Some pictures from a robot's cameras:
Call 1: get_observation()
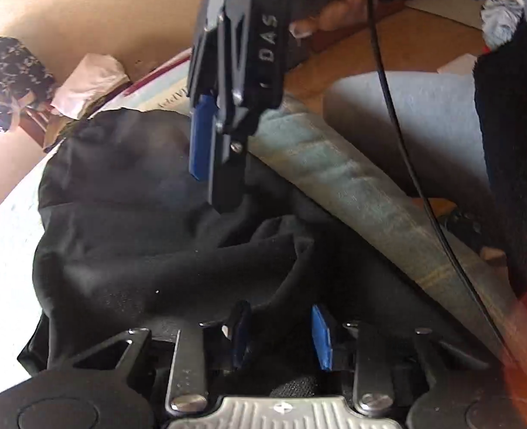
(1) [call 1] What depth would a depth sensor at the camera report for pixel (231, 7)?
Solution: The depth is 117 millimeters.
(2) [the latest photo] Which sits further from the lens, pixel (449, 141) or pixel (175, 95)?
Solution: It's pixel (175, 95).
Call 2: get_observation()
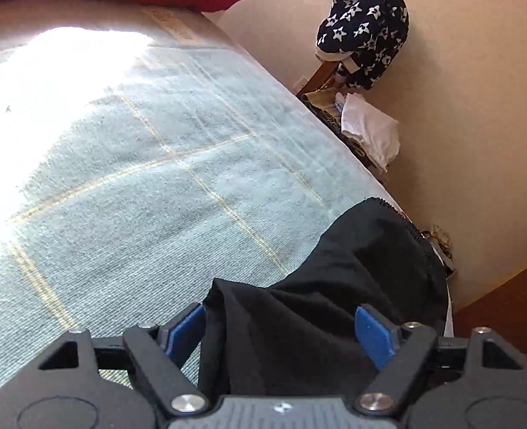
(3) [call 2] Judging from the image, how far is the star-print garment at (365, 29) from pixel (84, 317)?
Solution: Somewhere around 1086 millimeters.
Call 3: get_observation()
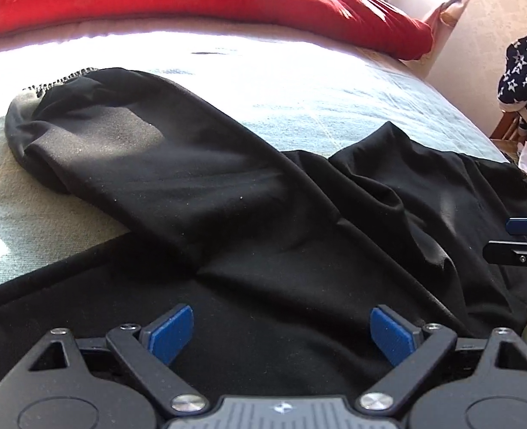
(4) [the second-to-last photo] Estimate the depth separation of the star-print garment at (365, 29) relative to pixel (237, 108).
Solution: 495 millimeters.
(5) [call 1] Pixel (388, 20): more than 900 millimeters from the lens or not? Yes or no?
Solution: Yes
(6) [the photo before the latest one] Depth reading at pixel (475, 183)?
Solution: About 1270 millimeters.
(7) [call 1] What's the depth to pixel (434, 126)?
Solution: Pixel (434, 126) sits about 280 millimeters away.
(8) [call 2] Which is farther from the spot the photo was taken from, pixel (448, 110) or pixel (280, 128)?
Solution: Pixel (448, 110) is deeper.
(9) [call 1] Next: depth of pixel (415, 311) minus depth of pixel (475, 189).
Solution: Depth difference is -114 millimeters.
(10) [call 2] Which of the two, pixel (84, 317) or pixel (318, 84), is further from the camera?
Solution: Pixel (318, 84) is the farther one.
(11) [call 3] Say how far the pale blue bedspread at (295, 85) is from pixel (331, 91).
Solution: About 58 millimeters.
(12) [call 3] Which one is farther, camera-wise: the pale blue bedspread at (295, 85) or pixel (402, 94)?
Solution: Probably pixel (402, 94).
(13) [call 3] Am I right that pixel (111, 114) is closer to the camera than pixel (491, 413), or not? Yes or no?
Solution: No
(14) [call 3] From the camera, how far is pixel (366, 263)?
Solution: The camera is 209 millimeters from pixel (366, 263).
